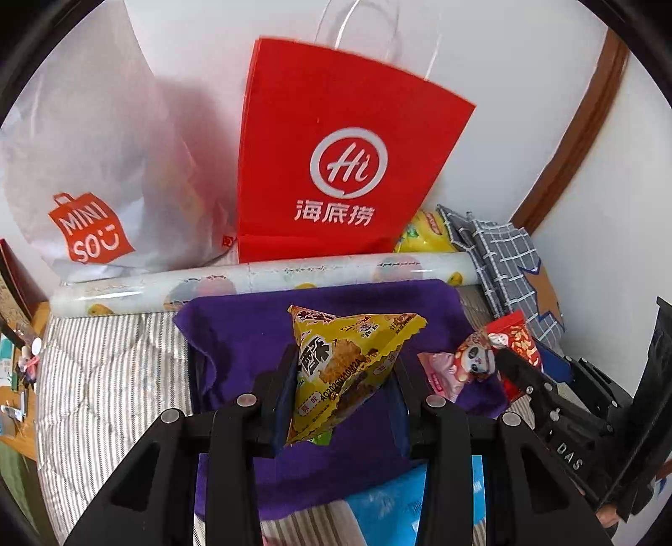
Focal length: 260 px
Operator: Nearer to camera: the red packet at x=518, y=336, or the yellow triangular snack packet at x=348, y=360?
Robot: the yellow triangular snack packet
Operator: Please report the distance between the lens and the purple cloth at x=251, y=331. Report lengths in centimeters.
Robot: about 25.9 cm
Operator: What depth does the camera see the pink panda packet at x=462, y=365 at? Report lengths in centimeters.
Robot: about 24.7 cm
